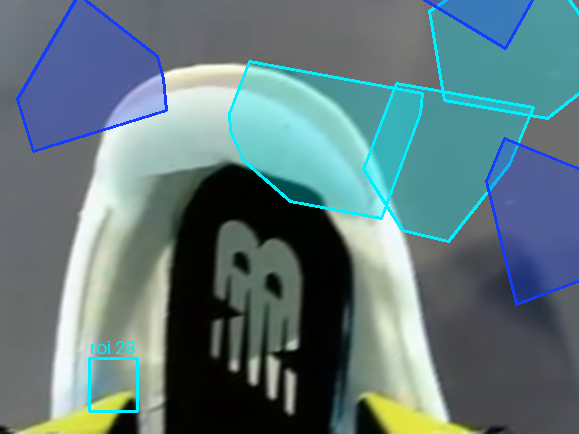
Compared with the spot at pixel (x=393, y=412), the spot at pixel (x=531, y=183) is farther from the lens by 4.1 in.
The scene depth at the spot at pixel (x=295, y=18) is 8.0 in.
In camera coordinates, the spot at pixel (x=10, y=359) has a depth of 7.0 in.
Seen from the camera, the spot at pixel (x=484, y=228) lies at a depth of 7.6 in.
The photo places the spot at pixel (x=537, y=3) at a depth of 8.3 in.
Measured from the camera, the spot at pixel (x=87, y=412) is 3.7 in away.
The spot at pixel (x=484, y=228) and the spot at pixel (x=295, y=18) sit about 5.0 in from each other.
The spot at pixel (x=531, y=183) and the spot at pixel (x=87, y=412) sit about 7.8 in from each other.
